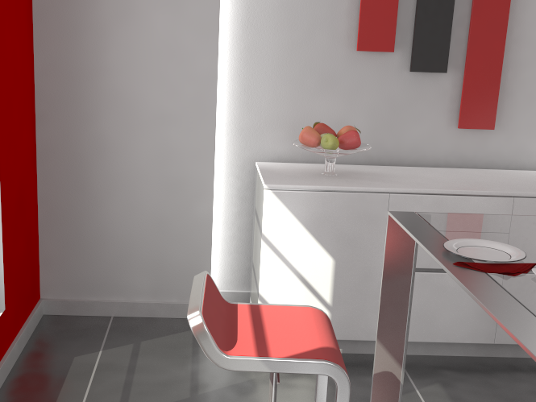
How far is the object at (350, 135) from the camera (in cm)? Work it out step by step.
Opposite edges: (349, 125), (349, 149)
Actual size ≈ 12.4 cm
Size in pixels = 149 - 125 = 24 px
Focal length ≈ 710 px
Distance from the camera = focal length · actual size / size in pixels = 710 · 12.4 / 24 = 366.8 cm
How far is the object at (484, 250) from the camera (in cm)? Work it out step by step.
Opposite edges: (444, 246), (525, 254)
Actual size ≈ 22.5 cm
Size in pixels = √((525 - 444)² + (254 - 246)²) = 81 px
Distance from the camera = focal length · actual size / size in pixels = 710 · 22.5 / 81 = 197.2 cm
